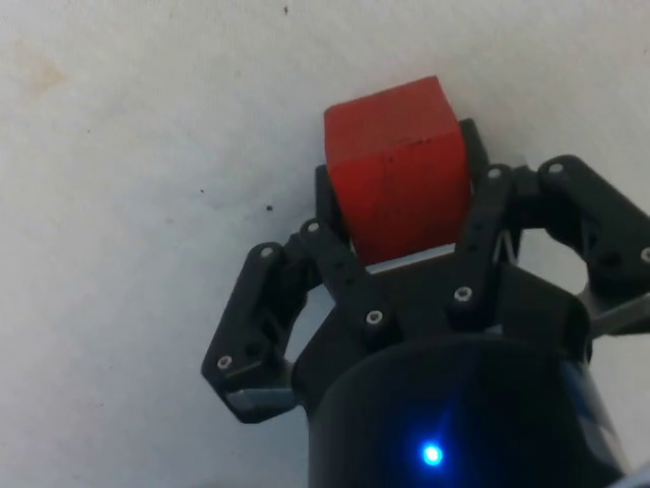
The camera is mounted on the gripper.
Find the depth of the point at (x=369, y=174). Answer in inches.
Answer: Somewhere near 8.8 inches.
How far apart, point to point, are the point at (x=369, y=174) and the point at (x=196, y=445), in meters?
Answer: Somewhere around 0.240 meters.
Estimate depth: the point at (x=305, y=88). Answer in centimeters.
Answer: Depth: 25.5 centimeters.
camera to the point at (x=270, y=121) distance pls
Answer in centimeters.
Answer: I'd say 26.3 centimeters.
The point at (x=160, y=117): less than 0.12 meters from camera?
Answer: no
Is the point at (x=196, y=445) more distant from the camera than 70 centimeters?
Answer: no
